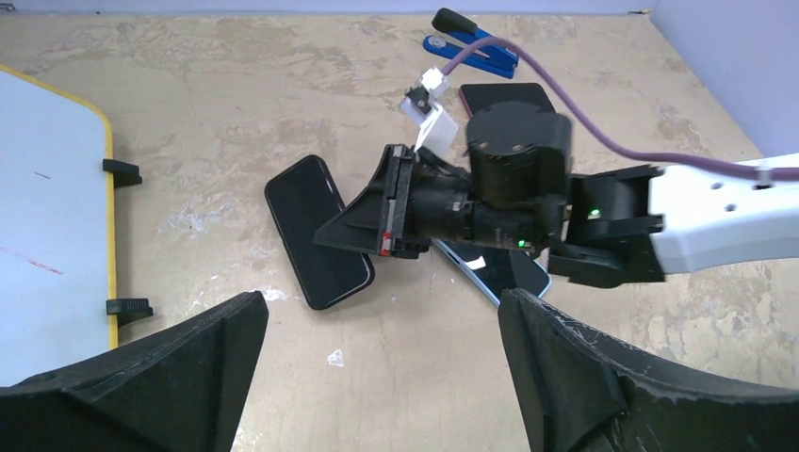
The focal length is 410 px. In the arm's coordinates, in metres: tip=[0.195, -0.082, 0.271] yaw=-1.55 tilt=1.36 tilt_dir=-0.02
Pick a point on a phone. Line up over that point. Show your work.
Phone: pixel (334, 272)
Going straight down, the gripper lands at: (344, 399)
Gap right in the image ≈ -0.021 m
Gap up in the image ≈ 0.114 m
Image right, in the arm's axes = (cos(yaw), sin(yaw)) = (cos(-1.55), sin(-1.55)) = (0.021, -1.000)
Image up, in the arm's axes = (-sin(yaw), cos(yaw)) = (1.000, 0.021)
Move = gap right × image right + gap up × image up = -0.021 × (0.021, -1.000) + 0.114 × (1.000, 0.021) = (0.114, 0.023) m
Target = tip + move = (0.195, -0.082) + (0.114, 0.023) = (0.309, -0.059) m
Length of the move = √(0.114² + 0.023²) = 0.116 m
Lined up already (within 0.02 m)? 0.116 ≥ 0.02, so no
